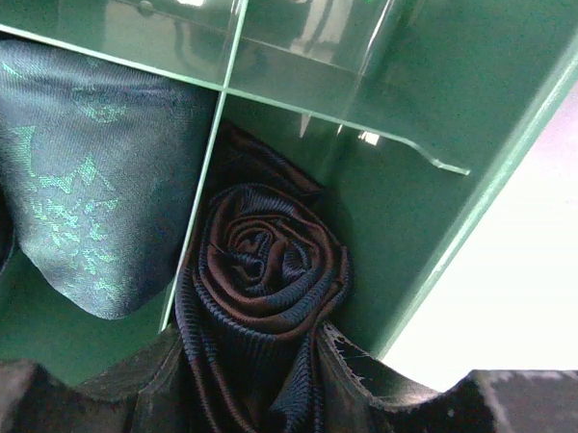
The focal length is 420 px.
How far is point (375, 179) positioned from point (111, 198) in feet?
0.28

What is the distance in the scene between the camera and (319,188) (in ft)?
0.55

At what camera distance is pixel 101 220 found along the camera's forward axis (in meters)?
0.10

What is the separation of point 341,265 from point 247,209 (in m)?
0.04

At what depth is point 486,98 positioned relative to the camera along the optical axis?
0.334 ft

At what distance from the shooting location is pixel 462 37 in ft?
0.38

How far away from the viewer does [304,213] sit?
14.6 centimetres

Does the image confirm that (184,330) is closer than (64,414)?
No

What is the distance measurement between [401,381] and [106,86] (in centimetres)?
8.8

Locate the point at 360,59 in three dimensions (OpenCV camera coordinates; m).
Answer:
(0.027, -0.059, 0.158)

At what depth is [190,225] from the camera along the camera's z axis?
0.12 meters

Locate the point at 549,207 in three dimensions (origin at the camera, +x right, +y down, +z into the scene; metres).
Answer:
(0.123, -0.004, 0.206)

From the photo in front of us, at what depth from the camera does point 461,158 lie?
0.345 ft

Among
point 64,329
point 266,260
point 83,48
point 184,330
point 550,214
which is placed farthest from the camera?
point 550,214

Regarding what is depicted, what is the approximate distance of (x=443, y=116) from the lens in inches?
4.56

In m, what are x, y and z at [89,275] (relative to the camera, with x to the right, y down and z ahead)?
(-0.053, 0.016, 0.106)

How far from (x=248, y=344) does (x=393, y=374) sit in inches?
1.74

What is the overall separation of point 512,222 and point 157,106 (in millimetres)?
180

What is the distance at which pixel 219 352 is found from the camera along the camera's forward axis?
0.12 meters

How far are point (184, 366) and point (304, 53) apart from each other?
0.12 meters

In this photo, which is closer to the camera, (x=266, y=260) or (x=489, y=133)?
(x=489, y=133)

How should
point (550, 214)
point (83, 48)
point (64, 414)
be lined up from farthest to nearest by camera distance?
point (550, 214) > point (83, 48) > point (64, 414)

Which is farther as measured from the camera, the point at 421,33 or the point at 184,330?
the point at 421,33
